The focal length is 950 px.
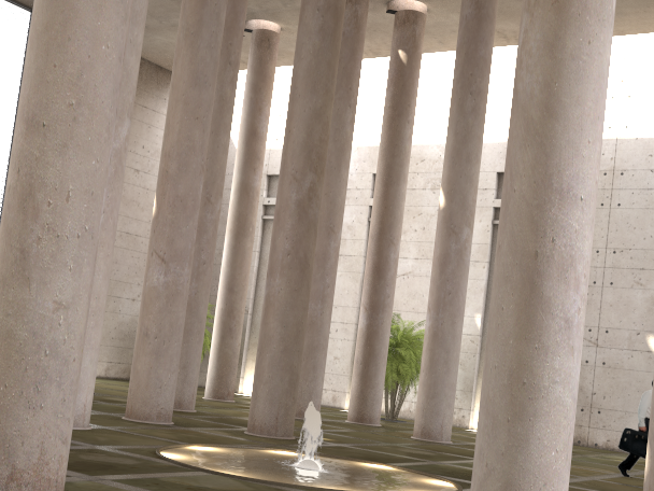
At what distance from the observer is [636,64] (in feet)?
84.9

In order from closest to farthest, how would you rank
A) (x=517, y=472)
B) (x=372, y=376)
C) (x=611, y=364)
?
(x=517, y=472)
(x=372, y=376)
(x=611, y=364)

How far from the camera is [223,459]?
39.4 feet

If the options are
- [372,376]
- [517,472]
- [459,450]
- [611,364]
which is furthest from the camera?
[611,364]

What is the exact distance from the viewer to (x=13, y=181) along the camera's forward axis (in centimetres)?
765

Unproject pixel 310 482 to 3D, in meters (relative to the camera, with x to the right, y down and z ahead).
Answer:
(-0.19, 2.69, 10.74)

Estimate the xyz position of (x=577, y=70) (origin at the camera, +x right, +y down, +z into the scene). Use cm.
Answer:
(208, -145, 804)

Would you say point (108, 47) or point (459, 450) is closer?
point (108, 47)

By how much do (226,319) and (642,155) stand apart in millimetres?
11870

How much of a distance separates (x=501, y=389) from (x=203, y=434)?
821 cm

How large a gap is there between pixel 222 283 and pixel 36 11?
1831cm

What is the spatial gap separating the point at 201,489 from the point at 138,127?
77.1 ft

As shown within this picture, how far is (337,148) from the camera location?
74.4ft

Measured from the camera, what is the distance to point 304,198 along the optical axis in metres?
16.5

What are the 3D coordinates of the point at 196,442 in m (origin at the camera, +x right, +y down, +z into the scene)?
(-1.90, 2.85, 13.74)

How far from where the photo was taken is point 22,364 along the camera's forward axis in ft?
24.2

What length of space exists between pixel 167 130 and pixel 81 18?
8.96 metres

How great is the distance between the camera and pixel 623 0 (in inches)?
884

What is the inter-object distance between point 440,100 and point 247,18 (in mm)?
6381

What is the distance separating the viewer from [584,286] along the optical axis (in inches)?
314

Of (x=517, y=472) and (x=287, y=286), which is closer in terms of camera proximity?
(x=517, y=472)

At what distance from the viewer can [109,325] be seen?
100ft

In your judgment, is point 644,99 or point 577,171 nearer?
point 577,171
